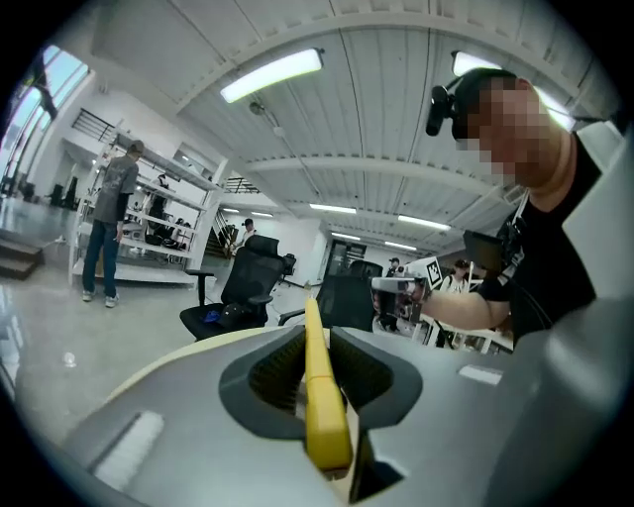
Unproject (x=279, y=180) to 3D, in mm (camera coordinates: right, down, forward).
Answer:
(-955, -1876, 3609)

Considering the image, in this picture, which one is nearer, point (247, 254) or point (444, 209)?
point (247, 254)

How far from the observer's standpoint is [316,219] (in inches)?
216.00

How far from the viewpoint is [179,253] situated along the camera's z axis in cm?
194.1

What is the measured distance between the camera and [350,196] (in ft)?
11.842

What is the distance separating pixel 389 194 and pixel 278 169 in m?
2.528

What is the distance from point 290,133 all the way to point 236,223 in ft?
19.005

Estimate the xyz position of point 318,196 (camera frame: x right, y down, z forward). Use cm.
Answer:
(5.0, -158.7, 406.0)

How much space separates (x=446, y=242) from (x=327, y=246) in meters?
4.331

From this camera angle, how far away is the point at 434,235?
4.048 meters

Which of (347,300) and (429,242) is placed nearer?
(347,300)

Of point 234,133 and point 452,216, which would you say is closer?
point 234,133

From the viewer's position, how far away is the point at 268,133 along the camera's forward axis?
6.679 ft

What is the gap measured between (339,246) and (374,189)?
119.59 inches

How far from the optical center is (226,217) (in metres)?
6.833

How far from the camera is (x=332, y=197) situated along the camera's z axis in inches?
154.22

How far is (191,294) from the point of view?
6.532 ft
